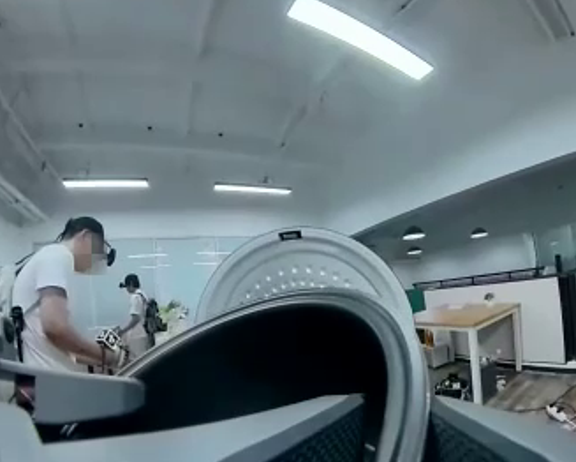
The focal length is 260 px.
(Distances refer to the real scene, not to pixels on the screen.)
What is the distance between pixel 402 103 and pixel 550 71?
1.972 m

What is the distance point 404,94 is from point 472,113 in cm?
100.3

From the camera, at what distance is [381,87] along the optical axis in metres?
3.129

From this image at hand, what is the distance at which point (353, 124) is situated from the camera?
13.113ft

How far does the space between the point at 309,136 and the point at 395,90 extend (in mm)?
1654

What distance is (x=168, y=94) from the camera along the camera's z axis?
355.1 cm

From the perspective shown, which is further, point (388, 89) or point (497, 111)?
point (388, 89)

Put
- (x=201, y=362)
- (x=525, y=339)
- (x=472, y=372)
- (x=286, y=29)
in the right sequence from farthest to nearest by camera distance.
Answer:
(x=286, y=29) > (x=525, y=339) > (x=472, y=372) > (x=201, y=362)

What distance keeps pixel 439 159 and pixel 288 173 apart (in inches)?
130.55

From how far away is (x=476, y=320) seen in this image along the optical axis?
5.379 ft

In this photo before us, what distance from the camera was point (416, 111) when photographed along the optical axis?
3285 millimetres

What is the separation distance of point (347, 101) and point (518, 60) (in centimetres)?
219.4

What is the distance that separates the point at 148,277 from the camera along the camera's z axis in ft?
16.601

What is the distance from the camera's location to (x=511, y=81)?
6.564 ft

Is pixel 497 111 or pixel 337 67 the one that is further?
pixel 337 67

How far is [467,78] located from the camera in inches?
98.46

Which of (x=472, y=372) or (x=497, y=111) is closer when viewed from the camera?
(x=472, y=372)

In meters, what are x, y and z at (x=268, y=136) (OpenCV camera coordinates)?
(-0.369, -1.571, 4.605)

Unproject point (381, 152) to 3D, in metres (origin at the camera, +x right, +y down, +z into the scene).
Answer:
(1.409, -1.285, 4.025)

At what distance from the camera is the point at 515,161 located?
6.617 ft

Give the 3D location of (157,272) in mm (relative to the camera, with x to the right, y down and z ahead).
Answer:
(-2463, 709, 5116)

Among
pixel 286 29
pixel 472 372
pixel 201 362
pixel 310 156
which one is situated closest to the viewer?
pixel 201 362

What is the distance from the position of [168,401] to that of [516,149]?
312.3 cm
